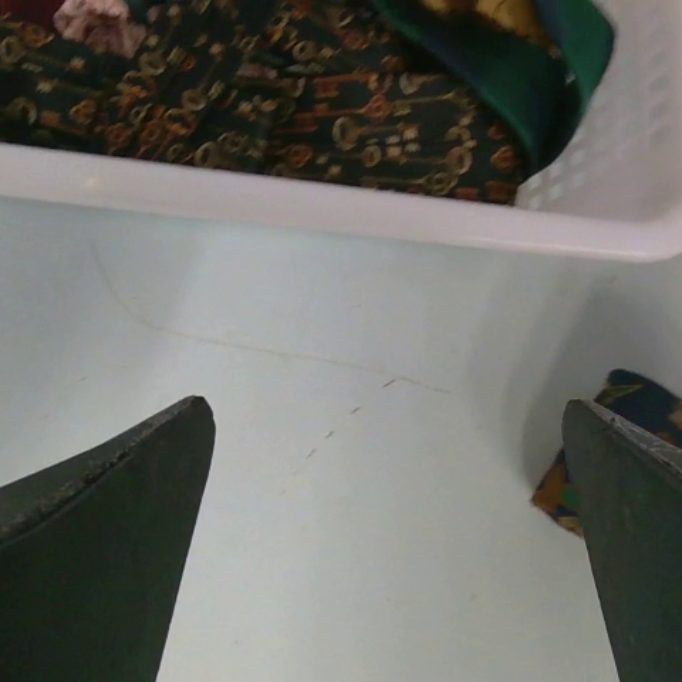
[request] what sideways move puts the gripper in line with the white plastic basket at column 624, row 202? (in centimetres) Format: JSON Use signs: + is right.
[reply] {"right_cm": 9.0}
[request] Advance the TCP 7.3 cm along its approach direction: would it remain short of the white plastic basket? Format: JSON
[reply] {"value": true}
